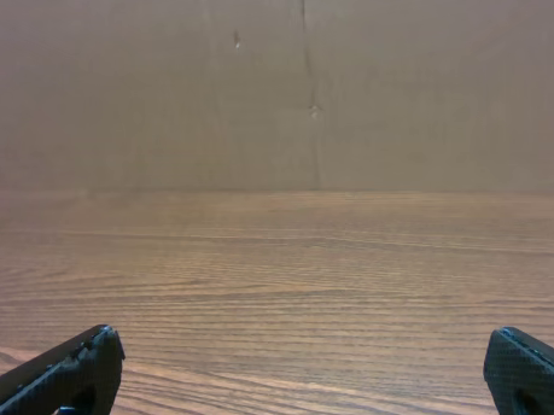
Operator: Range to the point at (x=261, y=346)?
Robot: 35.0 centimetres
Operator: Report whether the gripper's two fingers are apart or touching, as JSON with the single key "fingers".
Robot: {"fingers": "apart"}
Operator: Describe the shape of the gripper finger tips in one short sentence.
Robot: The finger tips are blunt with rounded corners.
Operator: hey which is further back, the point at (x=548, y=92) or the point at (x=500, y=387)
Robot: the point at (x=548, y=92)
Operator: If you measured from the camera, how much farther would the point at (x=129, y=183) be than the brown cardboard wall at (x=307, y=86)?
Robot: 16.4 centimetres
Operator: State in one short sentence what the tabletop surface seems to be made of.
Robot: It seems to be made of wood or a wood-grain laminate.
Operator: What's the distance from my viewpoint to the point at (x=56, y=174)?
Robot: 76.1 centimetres
